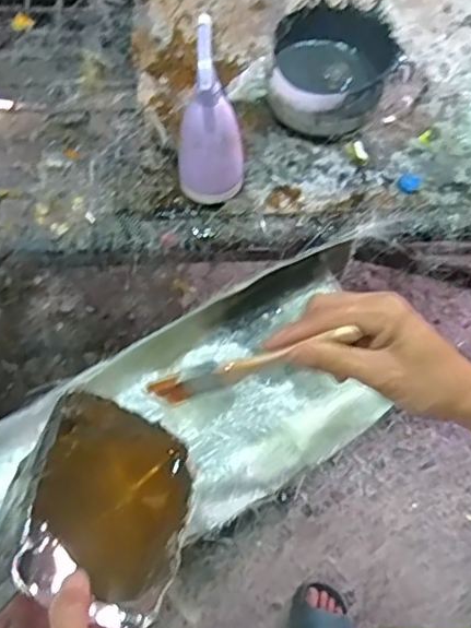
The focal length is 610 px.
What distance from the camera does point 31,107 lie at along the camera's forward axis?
2.952 feet

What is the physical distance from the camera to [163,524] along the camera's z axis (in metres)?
0.516

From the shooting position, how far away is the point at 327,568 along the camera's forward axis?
1320 millimetres

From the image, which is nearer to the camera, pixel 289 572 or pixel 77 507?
pixel 77 507

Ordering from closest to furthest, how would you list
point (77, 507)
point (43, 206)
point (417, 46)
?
point (77, 507), point (43, 206), point (417, 46)

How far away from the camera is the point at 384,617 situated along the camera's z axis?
1295 millimetres

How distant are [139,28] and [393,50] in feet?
1.305

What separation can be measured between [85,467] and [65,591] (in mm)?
160

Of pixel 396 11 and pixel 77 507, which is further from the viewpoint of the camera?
pixel 396 11

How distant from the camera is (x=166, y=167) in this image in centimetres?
84.5

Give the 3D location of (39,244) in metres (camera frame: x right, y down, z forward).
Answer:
(-0.260, -0.093, 0.802)

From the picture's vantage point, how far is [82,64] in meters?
0.935

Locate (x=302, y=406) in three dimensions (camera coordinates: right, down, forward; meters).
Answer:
(0.063, 0.088, 0.585)

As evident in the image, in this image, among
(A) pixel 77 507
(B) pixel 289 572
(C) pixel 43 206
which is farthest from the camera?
(B) pixel 289 572

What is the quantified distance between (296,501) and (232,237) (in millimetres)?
763

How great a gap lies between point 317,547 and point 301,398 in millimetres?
867

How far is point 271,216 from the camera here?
0.820 meters

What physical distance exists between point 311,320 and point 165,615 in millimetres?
1077

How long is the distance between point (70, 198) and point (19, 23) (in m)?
0.347

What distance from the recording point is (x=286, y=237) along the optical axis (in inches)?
32.21

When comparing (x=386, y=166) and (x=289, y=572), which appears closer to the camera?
(x=386, y=166)

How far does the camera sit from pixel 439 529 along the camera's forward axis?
1.373m

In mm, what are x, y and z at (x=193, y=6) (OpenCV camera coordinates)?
(-66, -493, 973)
